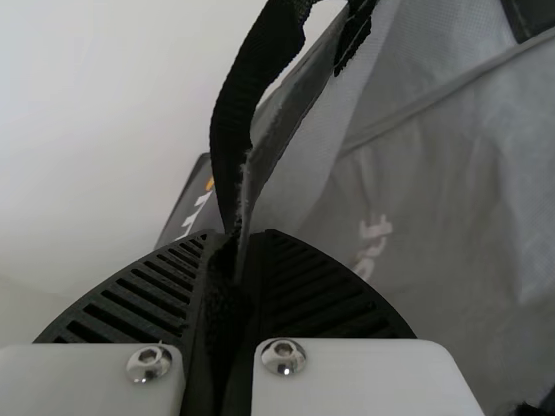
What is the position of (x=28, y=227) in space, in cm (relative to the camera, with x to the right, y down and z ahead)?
(-36.1, 2.8, 55.0)

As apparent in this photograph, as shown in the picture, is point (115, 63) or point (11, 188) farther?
point (11, 188)

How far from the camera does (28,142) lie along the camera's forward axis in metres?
0.436

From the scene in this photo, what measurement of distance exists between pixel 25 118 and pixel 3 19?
0.110 metres

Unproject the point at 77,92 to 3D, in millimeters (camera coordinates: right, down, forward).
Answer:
(-208, -120, 397)

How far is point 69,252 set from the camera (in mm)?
607

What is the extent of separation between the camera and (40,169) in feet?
1.539

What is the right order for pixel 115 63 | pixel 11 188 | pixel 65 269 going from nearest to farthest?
pixel 115 63, pixel 11 188, pixel 65 269

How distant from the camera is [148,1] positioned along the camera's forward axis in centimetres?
33.8

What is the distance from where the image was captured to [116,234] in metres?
0.588

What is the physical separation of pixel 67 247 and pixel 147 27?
1.286 feet

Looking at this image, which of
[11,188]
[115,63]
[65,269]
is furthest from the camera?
[65,269]

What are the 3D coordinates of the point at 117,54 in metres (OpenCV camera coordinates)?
(-0.155, -0.149, 0.372)

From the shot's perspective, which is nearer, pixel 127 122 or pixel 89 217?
pixel 127 122

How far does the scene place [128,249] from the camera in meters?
0.621

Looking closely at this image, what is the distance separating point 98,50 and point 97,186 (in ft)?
0.643

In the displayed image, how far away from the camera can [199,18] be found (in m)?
0.355

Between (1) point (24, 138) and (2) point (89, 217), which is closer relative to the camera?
(1) point (24, 138)

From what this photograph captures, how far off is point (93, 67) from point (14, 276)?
1.481 feet

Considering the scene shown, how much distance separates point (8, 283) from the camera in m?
0.644

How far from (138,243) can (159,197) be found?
11.8 cm

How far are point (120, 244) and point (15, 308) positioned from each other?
232 mm

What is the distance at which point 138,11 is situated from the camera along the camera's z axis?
0.343 metres
